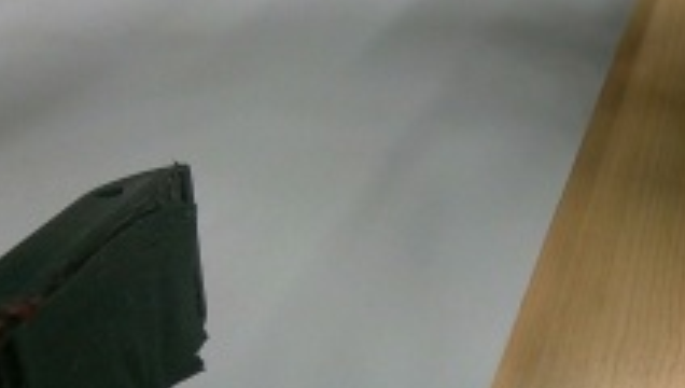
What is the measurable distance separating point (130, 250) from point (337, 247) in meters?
0.098

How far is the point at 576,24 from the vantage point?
0.821 feet

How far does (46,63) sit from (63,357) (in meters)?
0.161

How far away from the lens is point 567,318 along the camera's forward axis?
0.608 ft

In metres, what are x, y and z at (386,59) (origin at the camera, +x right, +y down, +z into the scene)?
(0.015, -0.043, 0.225)

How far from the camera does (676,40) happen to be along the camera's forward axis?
0.937 ft

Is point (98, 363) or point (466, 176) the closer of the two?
point (98, 363)

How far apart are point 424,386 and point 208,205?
0.069 metres

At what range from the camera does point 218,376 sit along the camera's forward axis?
14.9cm

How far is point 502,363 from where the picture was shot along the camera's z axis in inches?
6.88

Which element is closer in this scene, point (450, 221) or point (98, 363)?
point (98, 363)

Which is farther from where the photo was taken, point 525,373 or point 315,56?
point 315,56

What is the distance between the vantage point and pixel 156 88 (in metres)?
0.206

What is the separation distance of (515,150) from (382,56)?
54mm

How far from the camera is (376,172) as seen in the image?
19.1cm

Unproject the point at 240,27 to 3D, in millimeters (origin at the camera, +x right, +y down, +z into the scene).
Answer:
(-31, -53, 229)

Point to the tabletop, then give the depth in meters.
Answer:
(647, 324), 0.185 meters

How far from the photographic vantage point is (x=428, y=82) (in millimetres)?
220
